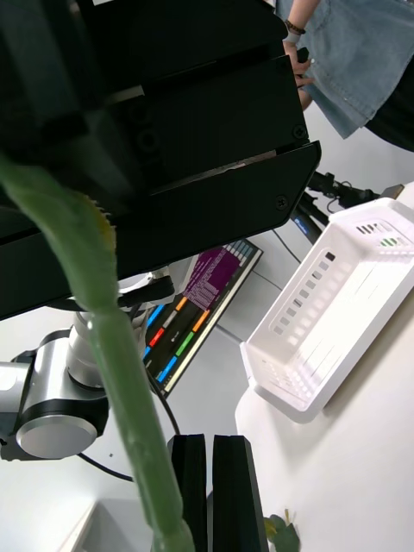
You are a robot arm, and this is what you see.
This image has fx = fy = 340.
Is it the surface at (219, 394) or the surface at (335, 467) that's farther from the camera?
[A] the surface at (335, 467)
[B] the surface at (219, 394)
[B] the surface at (219, 394)
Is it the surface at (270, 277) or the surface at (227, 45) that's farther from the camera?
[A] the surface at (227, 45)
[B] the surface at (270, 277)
[B] the surface at (270, 277)
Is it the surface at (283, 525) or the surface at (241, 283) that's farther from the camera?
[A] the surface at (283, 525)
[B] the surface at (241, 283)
[B] the surface at (241, 283)
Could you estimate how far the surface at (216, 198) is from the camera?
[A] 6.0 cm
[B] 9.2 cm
[B] 9.2 cm
